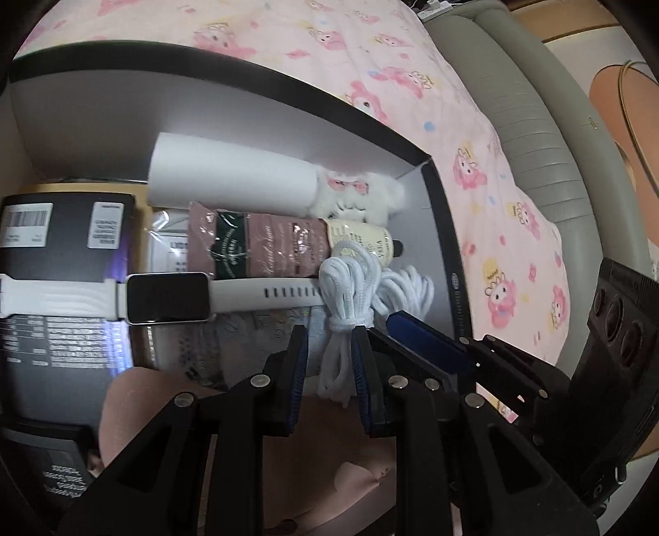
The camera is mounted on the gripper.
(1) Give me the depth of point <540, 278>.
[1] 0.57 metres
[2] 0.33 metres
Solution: 2
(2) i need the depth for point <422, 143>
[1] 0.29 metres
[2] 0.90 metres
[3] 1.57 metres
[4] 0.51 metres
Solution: 1
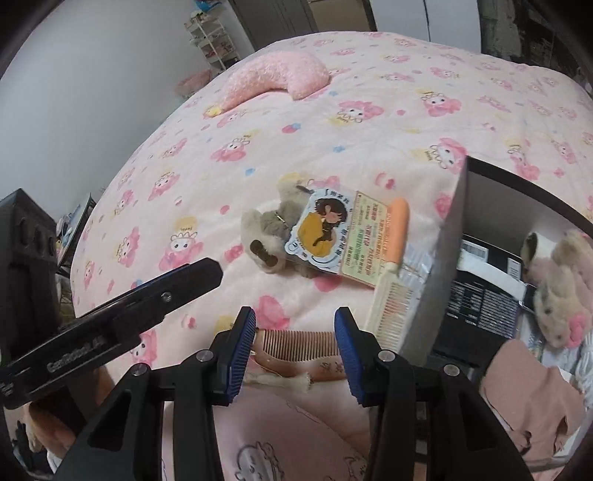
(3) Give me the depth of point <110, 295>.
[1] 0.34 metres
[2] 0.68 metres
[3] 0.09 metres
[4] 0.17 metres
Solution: 1
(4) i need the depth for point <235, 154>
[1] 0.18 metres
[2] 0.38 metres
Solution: 2
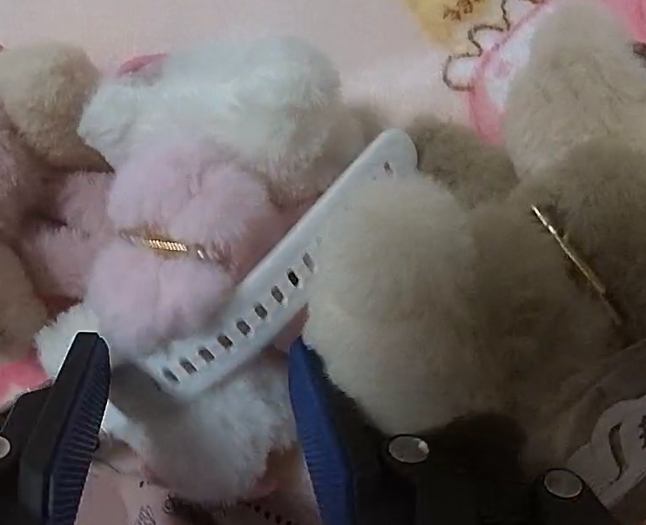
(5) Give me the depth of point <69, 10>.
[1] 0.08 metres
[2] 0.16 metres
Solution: 2
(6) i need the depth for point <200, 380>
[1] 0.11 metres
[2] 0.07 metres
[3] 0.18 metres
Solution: 1
